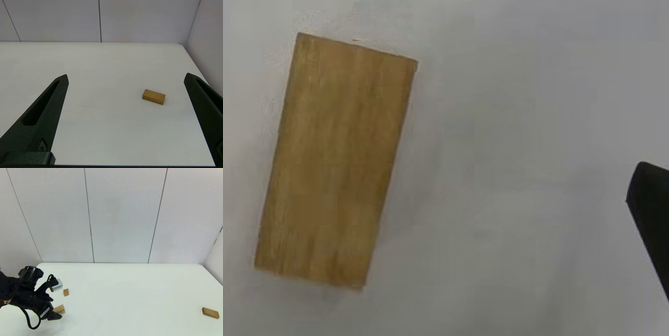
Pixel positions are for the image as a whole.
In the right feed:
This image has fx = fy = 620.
**Question:** Which of these is closer to the viewer: the arched block at (336, 161) or pixel (406, 330)? Reply in plain English.
**Answer:** The closer one is the arched block at (336, 161).

**Question:** Could you check if pixel (555, 200) is closer to the camera than 140 millimeters? True or false?
**Answer:** False.

**Question:** Depth reading at pixel (481, 146)? Reply in plain English.
**Answer:** Roughly 187 millimeters.

**Question:** Checking: how far is pixel (461, 269) from my camera right now? Reply in plain English.
**Answer:** About 192 millimeters from the camera.

